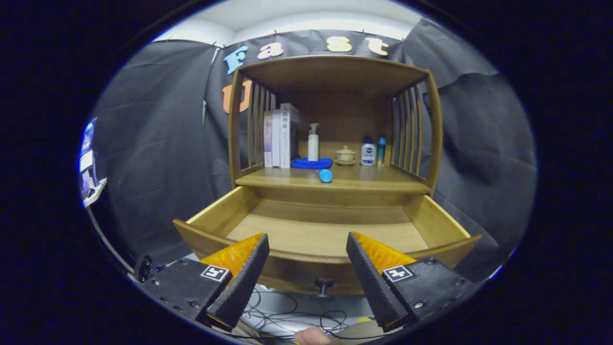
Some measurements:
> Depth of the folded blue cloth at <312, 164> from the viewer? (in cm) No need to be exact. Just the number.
56
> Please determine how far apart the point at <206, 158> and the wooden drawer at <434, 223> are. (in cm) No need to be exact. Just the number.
143
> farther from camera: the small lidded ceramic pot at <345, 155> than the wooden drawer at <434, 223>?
yes
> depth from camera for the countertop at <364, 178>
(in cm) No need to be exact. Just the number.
43
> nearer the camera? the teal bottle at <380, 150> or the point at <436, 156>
point at <436, 156>
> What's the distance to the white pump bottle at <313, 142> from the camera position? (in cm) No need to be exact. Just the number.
62
